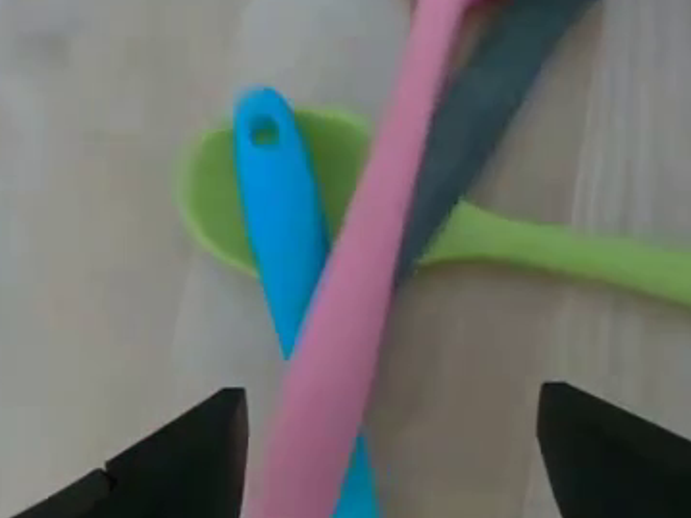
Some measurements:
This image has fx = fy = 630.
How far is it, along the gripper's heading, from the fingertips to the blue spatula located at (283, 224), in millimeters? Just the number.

41

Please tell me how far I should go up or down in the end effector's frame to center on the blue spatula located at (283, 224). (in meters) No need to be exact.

up by 0.02

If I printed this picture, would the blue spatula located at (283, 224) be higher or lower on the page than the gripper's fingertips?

Higher.

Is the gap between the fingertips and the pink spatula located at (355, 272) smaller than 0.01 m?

No.

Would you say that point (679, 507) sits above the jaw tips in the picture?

No.

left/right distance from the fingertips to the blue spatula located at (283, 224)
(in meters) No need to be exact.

left by 0.02

